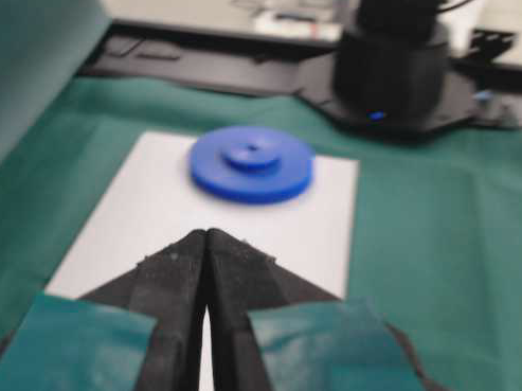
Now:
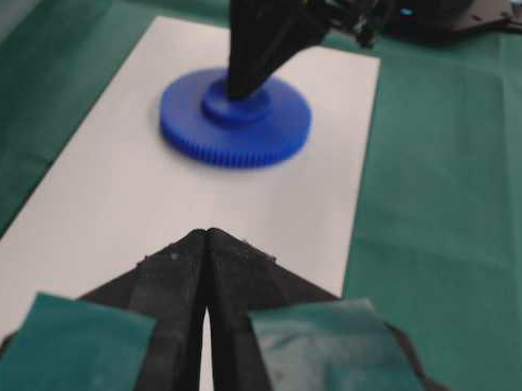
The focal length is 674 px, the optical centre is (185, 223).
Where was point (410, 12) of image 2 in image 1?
[380, 115]
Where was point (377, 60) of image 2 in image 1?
[356, 161]
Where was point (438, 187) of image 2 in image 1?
[419, 282]
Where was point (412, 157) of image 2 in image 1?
[392, 254]
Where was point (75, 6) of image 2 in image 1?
[67, 126]
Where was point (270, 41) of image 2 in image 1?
moved
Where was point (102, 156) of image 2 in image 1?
[97, 270]
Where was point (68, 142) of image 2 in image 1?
[64, 258]
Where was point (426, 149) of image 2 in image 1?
[404, 246]
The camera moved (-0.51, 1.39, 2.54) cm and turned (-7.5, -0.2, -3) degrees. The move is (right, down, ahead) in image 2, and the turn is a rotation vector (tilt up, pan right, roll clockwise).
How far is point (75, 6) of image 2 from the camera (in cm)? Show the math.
Match in image 1: (67, 126)
Lens distortion: small
Without the rotation = (67, 126) rotated by (7.5, 0.2, 3) degrees = (74, 28)
Disparity in y = 28 - 6 = 22 px
Pixels from centre = 28 - 223 = -195 px
Depth = (focal length * move down - pixels from centre * move ahead) / disparity = (674 * 1.39 - (-195) * 2.54) / 22 = (936.86 - (-495.3)) / 22 = 1432.16 / 22 = 65.1 cm
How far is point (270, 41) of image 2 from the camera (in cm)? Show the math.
Match in image 1: it moved, so can't triangulate
Estimated depth ~ 44.9 cm
